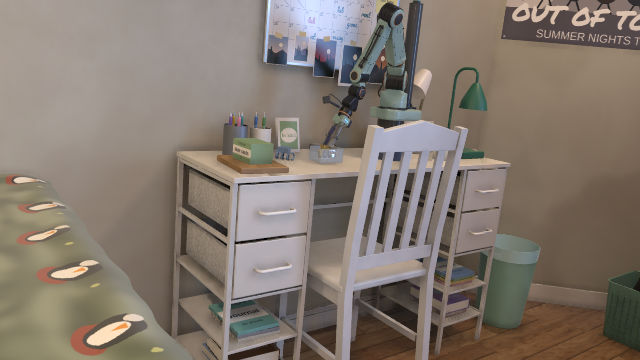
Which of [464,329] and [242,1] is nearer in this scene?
[242,1]

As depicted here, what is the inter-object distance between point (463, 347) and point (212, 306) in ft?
3.695

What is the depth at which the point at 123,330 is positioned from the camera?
673 millimetres

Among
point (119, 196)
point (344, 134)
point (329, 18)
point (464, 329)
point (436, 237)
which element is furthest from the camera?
point (464, 329)

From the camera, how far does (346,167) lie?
67.45 inches

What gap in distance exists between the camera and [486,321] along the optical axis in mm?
2463

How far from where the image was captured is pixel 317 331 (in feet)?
7.408

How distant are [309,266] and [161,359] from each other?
1147 mm

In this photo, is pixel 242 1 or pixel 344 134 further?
pixel 344 134

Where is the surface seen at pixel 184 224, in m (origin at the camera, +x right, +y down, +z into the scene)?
(-0.464, 0.152, 1.811)

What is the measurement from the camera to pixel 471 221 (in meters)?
2.084

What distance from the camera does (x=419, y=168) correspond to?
1639mm

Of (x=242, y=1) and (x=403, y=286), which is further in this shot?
(x=403, y=286)

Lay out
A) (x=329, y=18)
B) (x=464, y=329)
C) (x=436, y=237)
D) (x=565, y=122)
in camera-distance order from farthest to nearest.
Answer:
1. (x=565, y=122)
2. (x=464, y=329)
3. (x=329, y=18)
4. (x=436, y=237)

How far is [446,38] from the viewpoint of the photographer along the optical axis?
2372 mm

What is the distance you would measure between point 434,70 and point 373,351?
1243 mm

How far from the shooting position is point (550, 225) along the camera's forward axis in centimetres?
271.1

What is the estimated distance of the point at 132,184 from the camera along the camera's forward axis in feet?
5.494

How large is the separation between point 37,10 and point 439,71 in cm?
162.3

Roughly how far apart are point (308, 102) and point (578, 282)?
70.01 inches

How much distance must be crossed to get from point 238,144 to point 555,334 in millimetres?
1783

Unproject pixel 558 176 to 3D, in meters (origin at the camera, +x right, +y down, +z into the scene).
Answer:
(1.200, -0.018, 2.659)

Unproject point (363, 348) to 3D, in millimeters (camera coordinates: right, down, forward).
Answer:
(177, 686, 2153)
